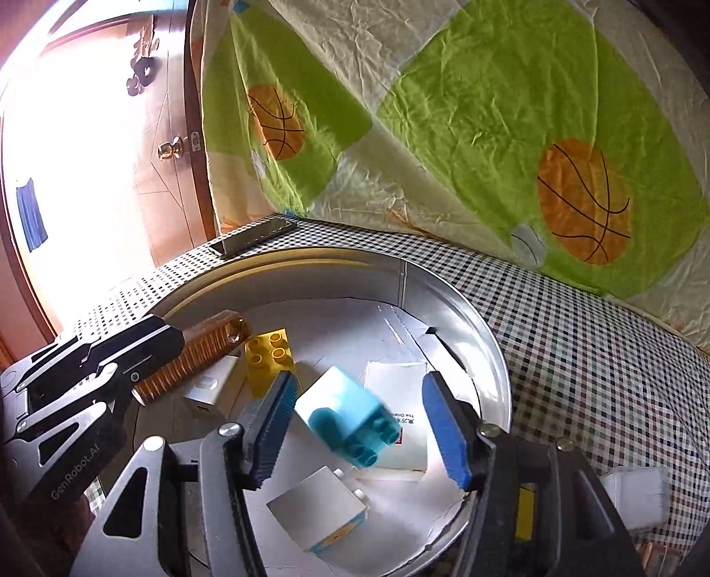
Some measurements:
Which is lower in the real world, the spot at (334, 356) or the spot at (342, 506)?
spot at (334, 356)
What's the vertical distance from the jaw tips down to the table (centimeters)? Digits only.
6.1
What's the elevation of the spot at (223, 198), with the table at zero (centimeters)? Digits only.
3.1
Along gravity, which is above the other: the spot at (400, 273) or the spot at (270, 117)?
spot at (270, 117)
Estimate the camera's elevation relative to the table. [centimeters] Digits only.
16.9
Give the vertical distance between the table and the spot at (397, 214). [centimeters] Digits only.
3.2
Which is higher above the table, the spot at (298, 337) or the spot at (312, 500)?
spot at (312, 500)
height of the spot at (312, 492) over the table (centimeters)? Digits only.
3.3
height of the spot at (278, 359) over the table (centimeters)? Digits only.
4.0
